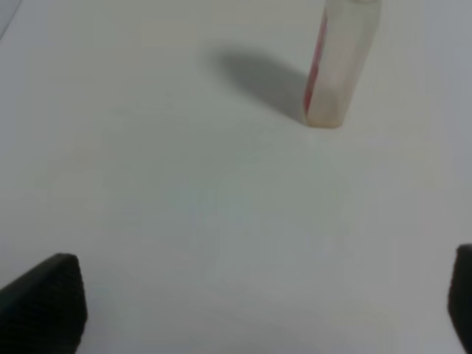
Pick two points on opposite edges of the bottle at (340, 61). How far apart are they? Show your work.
Physical span: about 4.1 cm
Edge pixels: (314, 55), (362, 67)
Span in the image = sqrt((362 - 314)^2 + (67 - 55)^2) = 49 px
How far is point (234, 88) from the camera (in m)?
0.469
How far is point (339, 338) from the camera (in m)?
0.313
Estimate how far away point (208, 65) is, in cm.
48.9
